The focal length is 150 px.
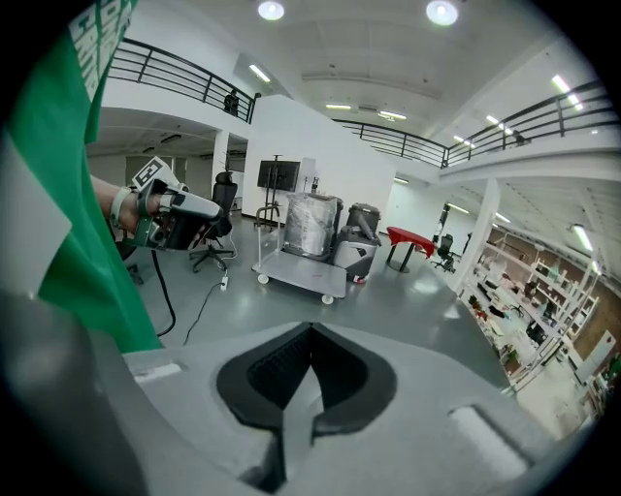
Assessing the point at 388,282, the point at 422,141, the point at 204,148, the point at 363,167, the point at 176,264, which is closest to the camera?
the point at 176,264

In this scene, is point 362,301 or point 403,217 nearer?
point 362,301

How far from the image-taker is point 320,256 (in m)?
2.13

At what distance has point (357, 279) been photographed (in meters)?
1.99

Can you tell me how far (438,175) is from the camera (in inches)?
134.05

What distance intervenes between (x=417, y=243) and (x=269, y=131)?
14.291 feet

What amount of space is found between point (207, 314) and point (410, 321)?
2.18 meters

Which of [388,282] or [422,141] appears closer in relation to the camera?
[388,282]

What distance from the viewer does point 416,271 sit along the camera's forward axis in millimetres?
2839

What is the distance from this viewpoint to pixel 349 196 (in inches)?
123.56

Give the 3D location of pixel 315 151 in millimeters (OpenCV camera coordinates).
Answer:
(137, -2279, 3050)

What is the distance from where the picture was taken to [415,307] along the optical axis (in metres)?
1.70

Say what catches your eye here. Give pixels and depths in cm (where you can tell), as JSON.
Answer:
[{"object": "office chair", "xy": [215, 242]}, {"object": "flat grey cart", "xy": [303, 273], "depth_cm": 170.1}]

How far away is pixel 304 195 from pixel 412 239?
197.2cm

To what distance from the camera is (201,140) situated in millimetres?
3523

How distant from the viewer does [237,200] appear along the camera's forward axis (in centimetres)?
457.9

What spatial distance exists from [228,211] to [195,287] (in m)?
0.99

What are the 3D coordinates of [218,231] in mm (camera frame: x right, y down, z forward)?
(-1071, -216, 1562)
